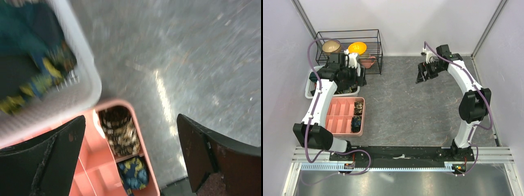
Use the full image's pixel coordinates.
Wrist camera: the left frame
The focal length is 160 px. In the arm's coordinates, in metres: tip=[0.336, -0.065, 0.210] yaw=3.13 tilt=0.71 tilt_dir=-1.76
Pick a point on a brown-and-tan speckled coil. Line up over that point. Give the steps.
Brown-and-tan speckled coil: at (120, 133)
Where the gripper would land: (117, 89)
Error right in the image ≈ -0.001 m
Error up in the image ≈ -0.063 m
Image right, in the arm's axes = (cos(yaw), sin(yaw)) = (cos(3.13), sin(3.13)) = (-1.000, 0.012)
Image up, in the arm's axes = (-sin(yaw), cos(yaw)) = (-0.012, -1.000)
Move = error right * image right + error up * image up = -0.001 * (-1.000, 0.012) + (-0.063) * (-0.012, -1.000) = (0.002, 0.063) m
Target = tip + move = (0.336, -0.065) + (0.002, 0.063) = (0.338, -0.002) m
Length of the move = sqrt(0.002^2 + 0.063^2) = 0.063 m
Already lined up (within 0.02 m)? 0.063 >= 0.02, so no
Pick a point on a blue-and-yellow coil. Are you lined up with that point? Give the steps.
Blue-and-yellow coil: at (133, 174)
Where the gripper would land: (117, 89)
Error right in the image ≈ 0.023 m
Error up in the image ≈ -0.160 m
Image right, in the arm's axes = (cos(yaw), sin(yaw)) = (cos(3.13), sin(3.13)) = (-1.000, 0.012)
Image up, in the arm's axes = (-sin(yaw), cos(yaw)) = (-0.012, -1.000)
Move = error right * image right + error up * image up = 0.023 * (-1.000, 0.012) + (-0.160) * (-0.012, -1.000) = (-0.021, 0.160) m
Target = tip + move = (0.336, -0.065) + (-0.021, 0.160) = (0.315, 0.095) m
Length of the move = sqrt((-0.021)^2 + 0.160^2) = 0.161 m
Lined up (within 0.02 m)? 0.161 >= 0.02, so no
